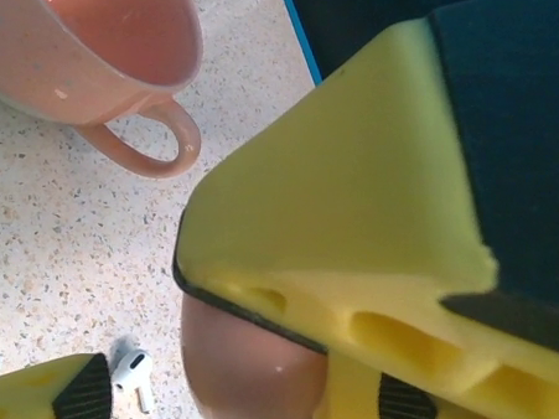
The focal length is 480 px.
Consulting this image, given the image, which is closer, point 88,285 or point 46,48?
point 46,48

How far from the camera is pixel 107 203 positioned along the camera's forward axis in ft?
0.848

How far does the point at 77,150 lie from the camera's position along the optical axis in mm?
253

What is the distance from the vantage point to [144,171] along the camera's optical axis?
0.769 feet

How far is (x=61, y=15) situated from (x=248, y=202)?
0.255 m

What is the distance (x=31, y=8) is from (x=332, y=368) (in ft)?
0.506

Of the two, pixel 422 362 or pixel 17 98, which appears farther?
pixel 17 98

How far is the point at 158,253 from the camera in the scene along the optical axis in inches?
11.05

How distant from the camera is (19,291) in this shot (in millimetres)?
198

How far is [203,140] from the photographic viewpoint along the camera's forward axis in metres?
0.366

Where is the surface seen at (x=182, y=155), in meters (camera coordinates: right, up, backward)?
(-0.046, 0.025, -0.224)

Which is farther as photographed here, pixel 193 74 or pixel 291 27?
pixel 291 27

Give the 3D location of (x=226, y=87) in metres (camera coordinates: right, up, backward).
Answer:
(-0.048, 0.109, -0.429)

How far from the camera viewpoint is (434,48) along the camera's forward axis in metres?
0.052

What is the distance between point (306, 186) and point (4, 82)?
189mm

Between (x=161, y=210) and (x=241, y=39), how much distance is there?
269 millimetres

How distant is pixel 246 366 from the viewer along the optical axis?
0.063 metres

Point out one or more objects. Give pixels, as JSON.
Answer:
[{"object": "pink cup", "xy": [65, 6]}]
